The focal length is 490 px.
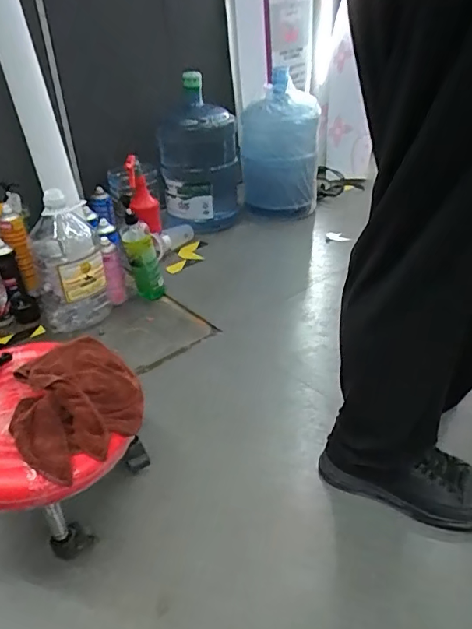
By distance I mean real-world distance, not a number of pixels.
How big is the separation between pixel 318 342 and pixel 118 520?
600 mm

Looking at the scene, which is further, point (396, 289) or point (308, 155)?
point (308, 155)

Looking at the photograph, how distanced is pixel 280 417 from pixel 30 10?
4.128 ft

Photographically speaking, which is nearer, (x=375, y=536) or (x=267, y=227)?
(x=375, y=536)

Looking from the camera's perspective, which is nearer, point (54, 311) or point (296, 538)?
point (296, 538)

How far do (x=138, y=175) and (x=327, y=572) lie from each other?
1215 mm

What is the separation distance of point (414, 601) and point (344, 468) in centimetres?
20.2

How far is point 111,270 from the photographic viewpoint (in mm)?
1314

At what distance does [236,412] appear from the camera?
1010mm

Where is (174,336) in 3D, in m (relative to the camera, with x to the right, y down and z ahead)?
(-0.147, 0.053, 1.189)

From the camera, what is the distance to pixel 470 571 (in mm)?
694

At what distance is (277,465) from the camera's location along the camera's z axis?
2.881ft

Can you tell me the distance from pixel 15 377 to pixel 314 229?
1.167m

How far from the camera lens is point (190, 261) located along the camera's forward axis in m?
1.556

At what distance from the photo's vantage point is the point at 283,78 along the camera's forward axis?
5.239 feet

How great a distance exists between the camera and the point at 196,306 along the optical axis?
4.474 feet

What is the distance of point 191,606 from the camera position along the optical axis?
0.675 metres

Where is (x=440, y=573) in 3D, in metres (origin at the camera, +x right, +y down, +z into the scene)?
(0.287, 0.363, 0.694)

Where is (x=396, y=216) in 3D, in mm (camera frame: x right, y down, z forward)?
(160, -98, 492)

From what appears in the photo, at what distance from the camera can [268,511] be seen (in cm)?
81.1

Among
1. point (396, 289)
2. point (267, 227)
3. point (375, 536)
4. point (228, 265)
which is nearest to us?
point (396, 289)

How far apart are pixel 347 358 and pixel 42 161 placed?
1001 millimetres

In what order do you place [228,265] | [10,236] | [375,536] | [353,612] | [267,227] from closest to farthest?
[353,612] < [375,536] < [10,236] < [228,265] < [267,227]
